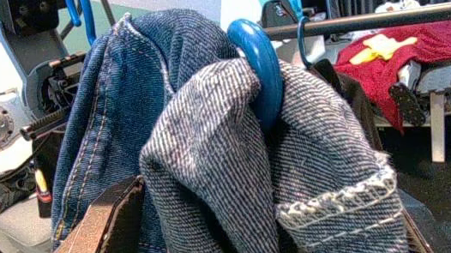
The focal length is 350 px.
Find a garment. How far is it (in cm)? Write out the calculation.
Location: (225, 183)
Edges: (162, 227), (396, 193)
Span in the image = √((396 − 162)² + (227 − 193)²) = 236 px
Real span ≈ 5.0 cm
Depth = focal length × real span / span in the image = 350 × 5.0 / 236 = 7.4 cm
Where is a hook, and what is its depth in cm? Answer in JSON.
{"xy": [244, 33], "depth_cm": 7.9}
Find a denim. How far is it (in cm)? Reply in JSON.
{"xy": [138, 64], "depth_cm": 11.8}
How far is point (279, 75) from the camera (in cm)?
7.2
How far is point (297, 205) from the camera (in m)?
0.07
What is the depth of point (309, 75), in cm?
7.5
